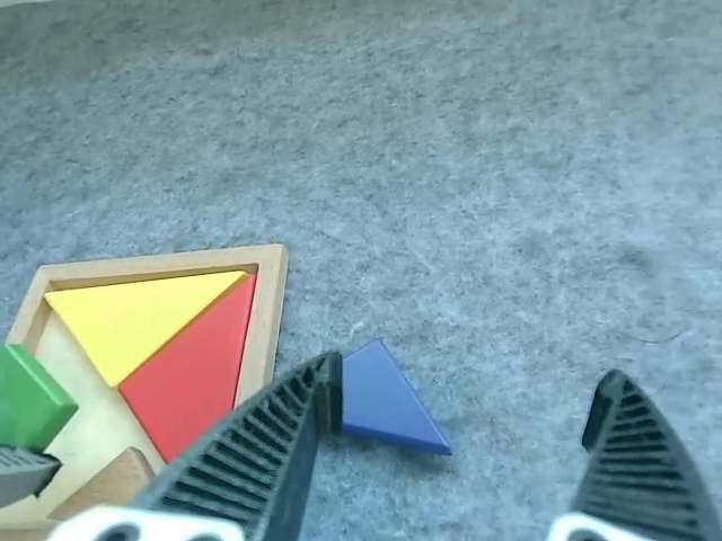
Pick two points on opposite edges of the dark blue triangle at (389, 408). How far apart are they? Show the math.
Actual size ~ 2.5 cm
Edge pixels: (352, 433), (415, 393)
Apparent size = sqrt((415 - 352)**2 + (433 - 393)**2) = 75 px
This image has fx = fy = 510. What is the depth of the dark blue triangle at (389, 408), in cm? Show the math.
Depth = focal length * actual size / apparent size = 510 * 2.5 / 75 = 17.0 cm
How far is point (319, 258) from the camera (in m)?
0.22
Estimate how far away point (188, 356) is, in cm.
19.6
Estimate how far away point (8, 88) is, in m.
0.35
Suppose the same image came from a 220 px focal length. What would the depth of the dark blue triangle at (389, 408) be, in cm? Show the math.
Depth = focal length * actual size / apparent size = 220 * 2.5 / 75 = 7.3 cm
